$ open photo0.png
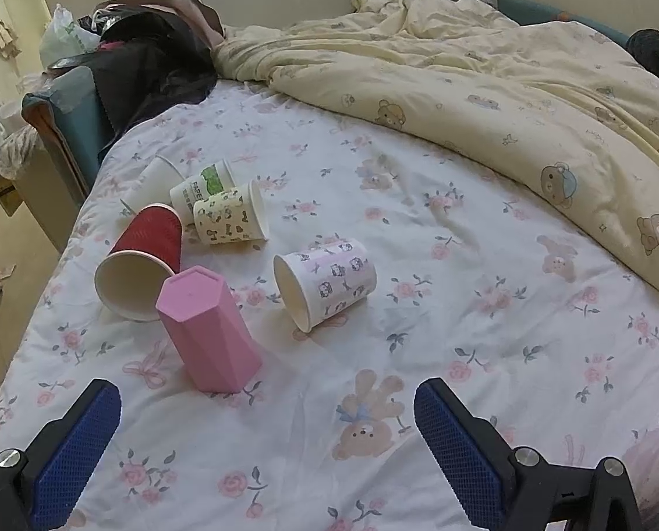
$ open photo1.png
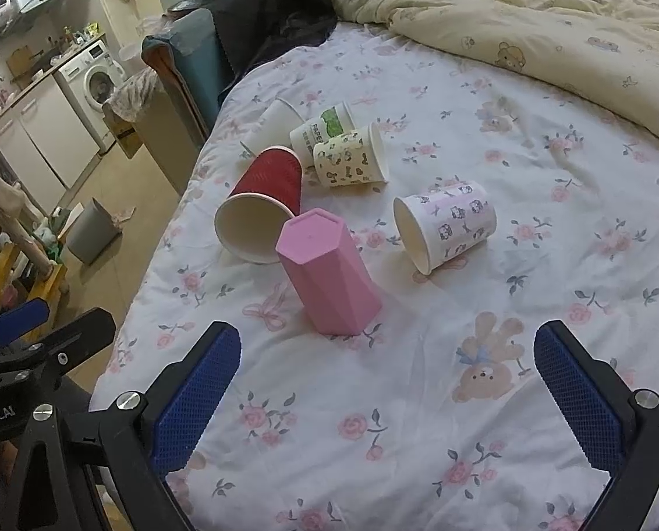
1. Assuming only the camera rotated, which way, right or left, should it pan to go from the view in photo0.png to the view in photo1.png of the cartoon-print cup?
left
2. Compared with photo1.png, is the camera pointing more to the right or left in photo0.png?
right
